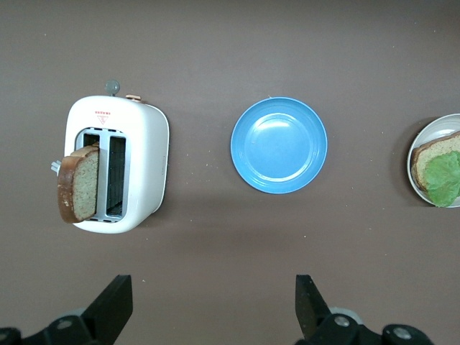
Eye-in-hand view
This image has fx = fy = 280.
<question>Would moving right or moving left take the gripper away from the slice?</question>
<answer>Right.</answer>
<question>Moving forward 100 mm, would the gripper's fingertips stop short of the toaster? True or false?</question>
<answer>True.</answer>
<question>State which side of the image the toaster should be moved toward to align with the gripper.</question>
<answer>Right.</answer>
